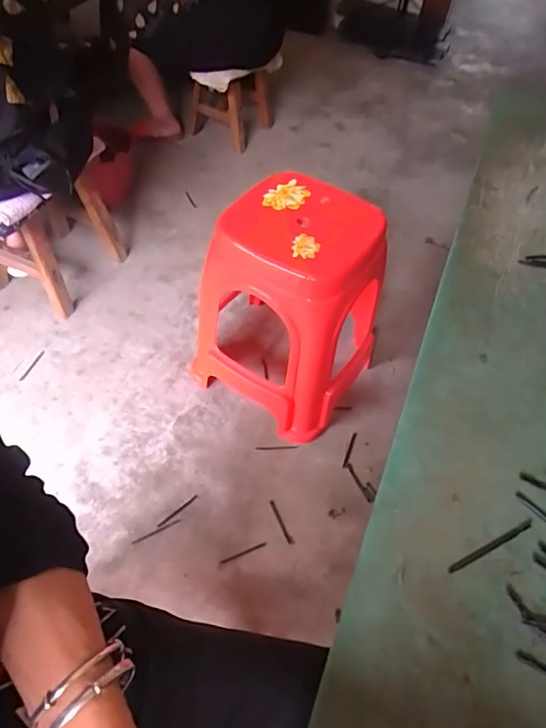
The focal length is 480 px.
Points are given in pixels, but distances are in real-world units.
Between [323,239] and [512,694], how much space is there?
2.448 feet

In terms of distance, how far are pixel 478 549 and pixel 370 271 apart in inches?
23.46

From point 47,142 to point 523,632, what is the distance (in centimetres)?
117.0

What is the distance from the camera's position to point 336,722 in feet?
1.23

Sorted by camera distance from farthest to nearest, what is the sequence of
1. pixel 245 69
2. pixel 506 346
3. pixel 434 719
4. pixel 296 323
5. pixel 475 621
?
pixel 245 69 → pixel 296 323 → pixel 506 346 → pixel 475 621 → pixel 434 719

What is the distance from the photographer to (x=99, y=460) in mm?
1119

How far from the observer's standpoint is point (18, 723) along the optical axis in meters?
0.32

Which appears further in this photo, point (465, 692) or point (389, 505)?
point (389, 505)

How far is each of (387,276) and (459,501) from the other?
1.13 metres

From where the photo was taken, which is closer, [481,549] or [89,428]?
[481,549]

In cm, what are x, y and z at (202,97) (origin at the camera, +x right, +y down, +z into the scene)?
(-27.7, -105.3, 191.4)

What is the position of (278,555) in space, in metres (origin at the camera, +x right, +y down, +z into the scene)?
(0.011, 0.406, 1.025)

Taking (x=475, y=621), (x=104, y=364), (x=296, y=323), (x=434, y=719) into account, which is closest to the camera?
(x=434, y=719)

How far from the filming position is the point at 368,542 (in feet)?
1.47

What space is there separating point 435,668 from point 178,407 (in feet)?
3.03

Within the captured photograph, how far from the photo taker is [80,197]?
55.98 inches

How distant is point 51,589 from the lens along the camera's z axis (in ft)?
0.99

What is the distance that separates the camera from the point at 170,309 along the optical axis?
55.73 inches

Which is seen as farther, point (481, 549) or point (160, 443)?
point (160, 443)

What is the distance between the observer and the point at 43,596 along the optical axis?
0.30 m

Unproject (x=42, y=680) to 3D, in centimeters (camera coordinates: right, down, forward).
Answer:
(-13.2, 18.1, 27.7)

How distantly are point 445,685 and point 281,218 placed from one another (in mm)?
800

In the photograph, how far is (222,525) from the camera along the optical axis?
1.06m
